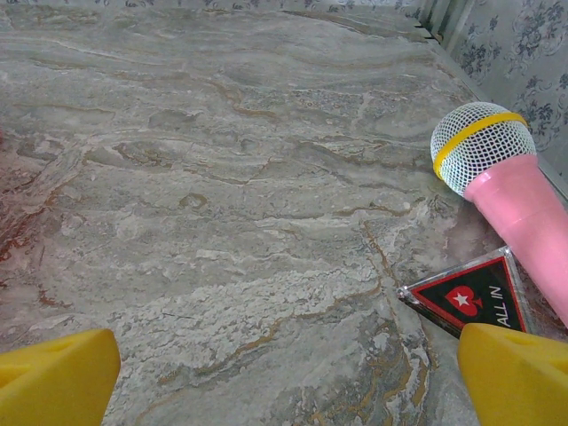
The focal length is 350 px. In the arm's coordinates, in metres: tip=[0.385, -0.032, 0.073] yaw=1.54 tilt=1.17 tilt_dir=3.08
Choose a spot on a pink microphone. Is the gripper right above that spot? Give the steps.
Pink microphone: pixel (484, 153)
Where the gripper would land: (278, 398)
Offset right in the picture ≈ 0.105 m
Offset up in the picture ≈ 0.106 m
Picture right, in the arm's axes = (cos(yaw), sin(yaw)) = (cos(1.54), sin(1.54)) = (0.031, 1.000)
Picture up, in the arm's axes = (-sin(yaw), cos(yaw)) = (-1.000, 0.031)
Move = offset right × picture right + offset up × picture up = 0.105 × (0.031, 1.000) + 0.106 × (-1.000, 0.031) = (-0.103, 0.108) m
Goal = tip + move = (0.385, -0.032) + (-0.103, 0.108) = (0.282, 0.076) m
Distance to move = √((-0.103)² + 0.108²) = 0.149 m
Lined up (within 0.02 m)? 0.149 ≥ 0.02, so no
